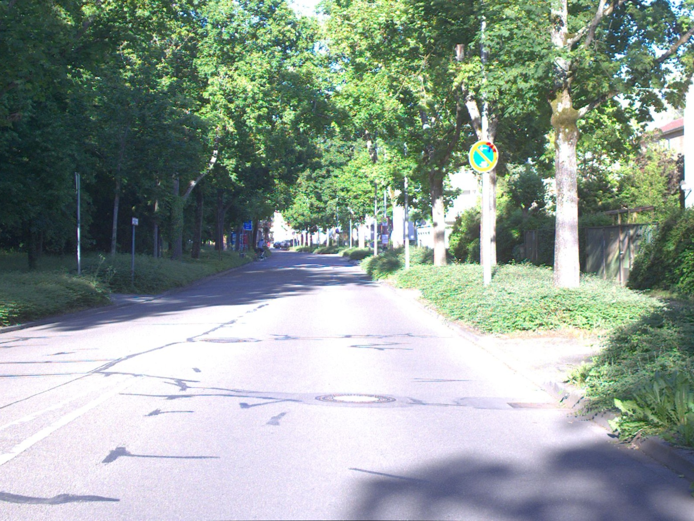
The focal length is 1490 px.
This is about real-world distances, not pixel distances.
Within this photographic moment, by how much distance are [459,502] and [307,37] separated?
57.9 m

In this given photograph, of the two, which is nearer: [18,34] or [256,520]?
[256,520]

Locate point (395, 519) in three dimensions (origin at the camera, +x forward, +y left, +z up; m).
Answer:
(8.20, -0.27, -1.42)

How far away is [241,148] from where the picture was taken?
2693 inches

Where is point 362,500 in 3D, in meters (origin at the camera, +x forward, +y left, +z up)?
(8.75, -0.09, -1.40)

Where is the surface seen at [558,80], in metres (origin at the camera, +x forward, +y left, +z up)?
(24.09, -3.42, 2.89)

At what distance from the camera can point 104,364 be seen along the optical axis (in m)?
17.9

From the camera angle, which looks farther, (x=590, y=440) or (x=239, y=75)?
(x=239, y=75)

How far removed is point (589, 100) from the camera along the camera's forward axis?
82.6 feet

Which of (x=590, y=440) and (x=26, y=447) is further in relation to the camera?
(x=590, y=440)

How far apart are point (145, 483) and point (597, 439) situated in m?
4.18

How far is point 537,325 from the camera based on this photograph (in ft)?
74.0

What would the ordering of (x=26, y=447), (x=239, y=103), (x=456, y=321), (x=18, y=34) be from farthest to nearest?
(x=239, y=103) > (x=18, y=34) > (x=456, y=321) > (x=26, y=447)

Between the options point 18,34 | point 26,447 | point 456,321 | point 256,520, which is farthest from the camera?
point 18,34

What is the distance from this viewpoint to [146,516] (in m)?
8.14

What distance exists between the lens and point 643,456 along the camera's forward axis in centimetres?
1099

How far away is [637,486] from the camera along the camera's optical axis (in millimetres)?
9486

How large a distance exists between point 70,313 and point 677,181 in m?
32.6

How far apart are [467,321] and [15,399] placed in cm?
1398

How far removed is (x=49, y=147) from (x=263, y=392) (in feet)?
114

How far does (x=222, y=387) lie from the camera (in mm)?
15096

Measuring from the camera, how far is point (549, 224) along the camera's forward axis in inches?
2247

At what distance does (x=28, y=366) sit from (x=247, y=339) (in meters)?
5.06
